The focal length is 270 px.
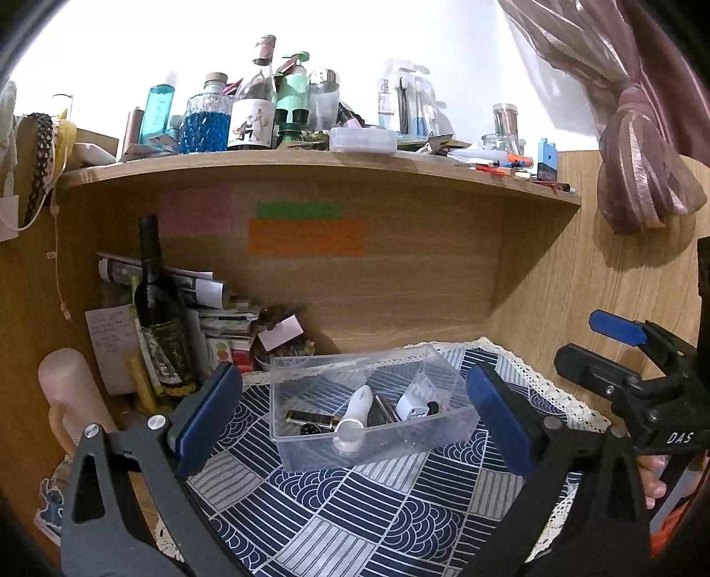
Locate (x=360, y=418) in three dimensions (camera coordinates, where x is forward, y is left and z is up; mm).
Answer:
(319, -7, -168)

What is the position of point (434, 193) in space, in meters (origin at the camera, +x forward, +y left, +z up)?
(0.486, -0.153, 0.178)

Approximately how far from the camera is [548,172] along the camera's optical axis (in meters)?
0.352

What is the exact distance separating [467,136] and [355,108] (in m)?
0.245

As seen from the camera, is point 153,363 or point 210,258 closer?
point 153,363

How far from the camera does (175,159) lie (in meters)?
0.203

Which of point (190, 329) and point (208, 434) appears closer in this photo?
point (208, 434)

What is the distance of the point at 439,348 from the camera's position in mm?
524

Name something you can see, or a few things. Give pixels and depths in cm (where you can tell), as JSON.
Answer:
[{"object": "blue patterned cloth", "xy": [355, 511], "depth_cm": 21.5}, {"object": "smooth white bottle", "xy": [355, 410], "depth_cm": 33.9}, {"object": "clear plastic bin", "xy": [373, 448]}]

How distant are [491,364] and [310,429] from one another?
368 mm

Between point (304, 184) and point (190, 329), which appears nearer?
point (190, 329)

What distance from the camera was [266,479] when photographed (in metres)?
0.243

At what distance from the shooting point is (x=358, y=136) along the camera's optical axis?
0.220 metres

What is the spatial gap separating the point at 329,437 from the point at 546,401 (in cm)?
38.8

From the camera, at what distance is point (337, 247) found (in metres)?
0.482

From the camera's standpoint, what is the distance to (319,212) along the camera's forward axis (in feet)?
1.500

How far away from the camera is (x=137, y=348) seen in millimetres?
302

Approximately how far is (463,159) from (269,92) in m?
0.242
